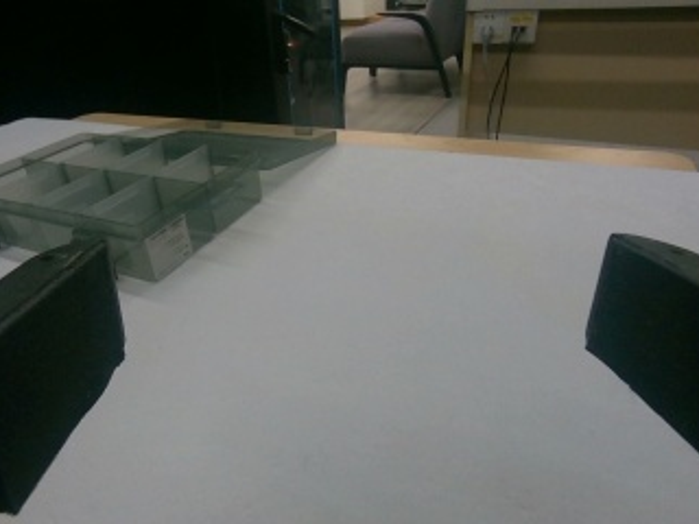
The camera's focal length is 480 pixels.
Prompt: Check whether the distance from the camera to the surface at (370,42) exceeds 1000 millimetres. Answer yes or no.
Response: yes

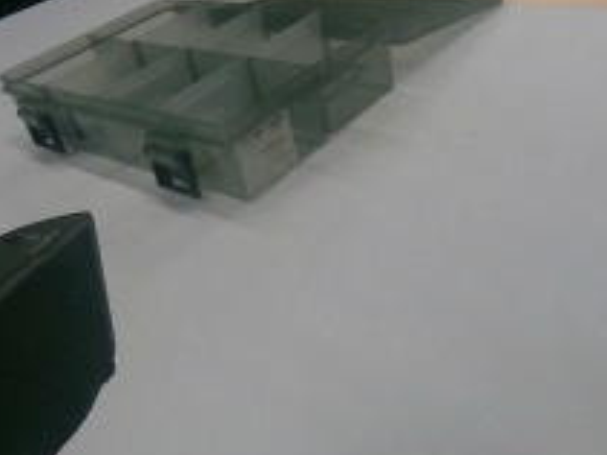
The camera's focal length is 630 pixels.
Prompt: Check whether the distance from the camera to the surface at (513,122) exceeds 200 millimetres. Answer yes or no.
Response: yes

